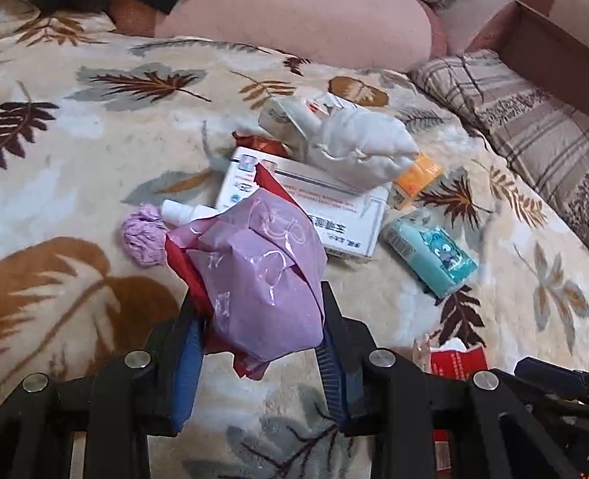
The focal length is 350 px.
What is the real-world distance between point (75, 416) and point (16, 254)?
14.1 cm

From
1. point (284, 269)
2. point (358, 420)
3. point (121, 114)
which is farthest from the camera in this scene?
point (121, 114)

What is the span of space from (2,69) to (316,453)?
444 millimetres

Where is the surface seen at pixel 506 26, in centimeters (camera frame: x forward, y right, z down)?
(70.8, 61.1, -56.0)

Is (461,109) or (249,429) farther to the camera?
(461,109)

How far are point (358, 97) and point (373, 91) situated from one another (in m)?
0.075

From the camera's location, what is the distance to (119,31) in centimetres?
45.3

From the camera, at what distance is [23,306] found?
0.132m

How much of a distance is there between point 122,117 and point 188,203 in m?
0.118

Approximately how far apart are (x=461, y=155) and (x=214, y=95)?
36.0cm

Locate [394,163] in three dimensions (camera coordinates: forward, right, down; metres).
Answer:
(0.203, 0.061, -0.045)

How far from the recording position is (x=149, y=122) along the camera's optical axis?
27.6 centimetres

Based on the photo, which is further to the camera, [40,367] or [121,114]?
[121,114]

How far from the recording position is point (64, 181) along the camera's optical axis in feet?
0.656

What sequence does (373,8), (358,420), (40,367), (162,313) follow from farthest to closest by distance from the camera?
(373,8) → (162,313) → (40,367) → (358,420)

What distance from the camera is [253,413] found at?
0.150m

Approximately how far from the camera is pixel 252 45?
0.557 metres

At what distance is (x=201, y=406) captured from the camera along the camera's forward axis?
0.470ft

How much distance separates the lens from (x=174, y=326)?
0.090 metres

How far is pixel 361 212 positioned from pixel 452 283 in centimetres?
9.4

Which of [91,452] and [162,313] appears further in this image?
[162,313]

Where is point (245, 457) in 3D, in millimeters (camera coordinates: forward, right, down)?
(133, -19, 97)

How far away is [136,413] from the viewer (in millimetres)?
62
